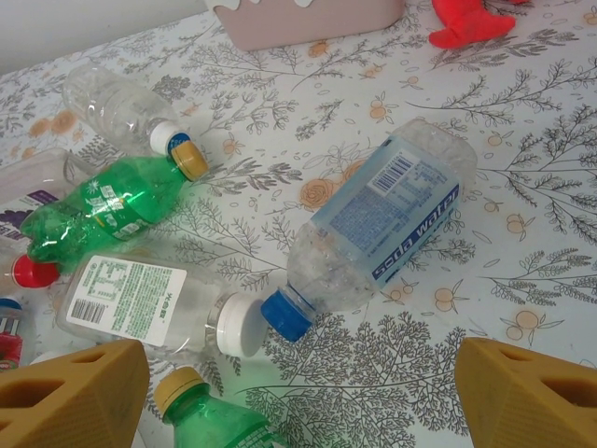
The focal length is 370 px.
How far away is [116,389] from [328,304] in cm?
15.4

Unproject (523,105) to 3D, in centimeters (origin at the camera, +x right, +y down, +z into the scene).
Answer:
(16.8, -8.9, 27.4)

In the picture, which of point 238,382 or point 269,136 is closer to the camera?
point 238,382

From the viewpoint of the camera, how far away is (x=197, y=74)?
40.6 centimetres

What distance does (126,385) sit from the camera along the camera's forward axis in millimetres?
84

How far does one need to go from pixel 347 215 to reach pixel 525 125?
15.8cm

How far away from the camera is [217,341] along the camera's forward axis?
0.23 m

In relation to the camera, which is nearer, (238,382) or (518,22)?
(238,382)

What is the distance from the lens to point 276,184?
0.31 meters

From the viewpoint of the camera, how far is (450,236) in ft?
0.82

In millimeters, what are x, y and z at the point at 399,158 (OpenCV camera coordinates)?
(62, -40, 226)

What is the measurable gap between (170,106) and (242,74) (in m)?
0.09

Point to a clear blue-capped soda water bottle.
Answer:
(382, 224)

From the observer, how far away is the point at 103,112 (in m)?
0.33

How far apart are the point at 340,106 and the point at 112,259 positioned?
227 millimetres

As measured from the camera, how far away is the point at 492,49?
302 mm

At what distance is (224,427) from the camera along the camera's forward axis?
19.7 cm

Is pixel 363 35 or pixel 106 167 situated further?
pixel 363 35
